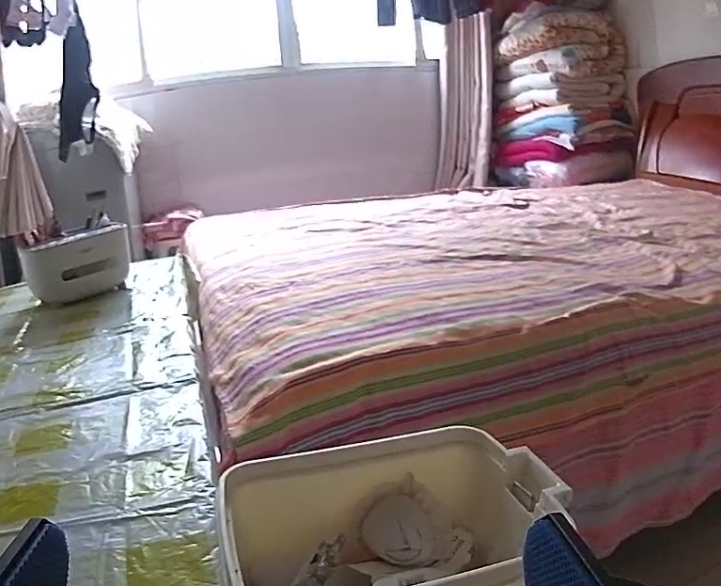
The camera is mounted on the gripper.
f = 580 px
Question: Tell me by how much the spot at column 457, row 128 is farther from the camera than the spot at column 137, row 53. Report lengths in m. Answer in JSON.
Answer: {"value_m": 0.47}

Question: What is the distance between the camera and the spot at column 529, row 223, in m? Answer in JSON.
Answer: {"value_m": 1.39}

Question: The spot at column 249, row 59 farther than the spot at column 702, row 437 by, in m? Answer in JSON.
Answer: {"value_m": 2.11}

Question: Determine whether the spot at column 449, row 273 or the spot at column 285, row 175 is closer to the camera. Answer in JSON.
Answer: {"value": "spot at column 449, row 273"}

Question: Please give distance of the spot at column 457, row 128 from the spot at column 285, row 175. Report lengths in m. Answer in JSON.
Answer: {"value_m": 0.99}

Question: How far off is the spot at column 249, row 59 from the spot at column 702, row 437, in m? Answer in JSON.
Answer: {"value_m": 2.81}

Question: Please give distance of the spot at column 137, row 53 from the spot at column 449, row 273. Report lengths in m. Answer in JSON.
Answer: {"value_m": 2.49}

